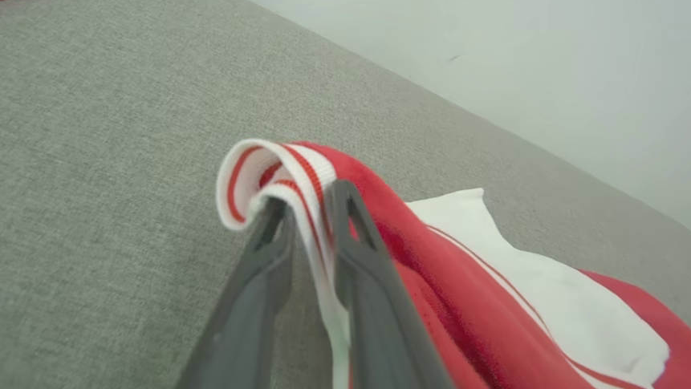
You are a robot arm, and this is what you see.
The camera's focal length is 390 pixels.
Input: Is pixel (489, 39) in excess of 1 m from the lens? Reply YES or NO.
Output: NO
Input: Which sits further from the lens, pixel (282, 33) or pixel (156, 219)? Tell me briefly.
Output: pixel (282, 33)
Input: Tell me how far into the scene pixel (623, 165) sits, measured from the camera. Answer in a sentence.
Output: It's about 0.671 m away.
Input: please estimate depth for pixel (629, 1)
Answer in a sentence.
Output: It's 0.499 m away.
Input: Does pixel (462, 181) fall at a range of less than 0.1 m from the camera? Reply YES or NO.
Output: NO
Input: What's the distance from my viewpoint to pixel (331, 70)? Tell me briefly.
Output: 0.313 m from the camera.
Input: how far is it pixel (156, 219) to pixel (629, 1)
Tell me briefly.
Output: Just about 0.609 m.
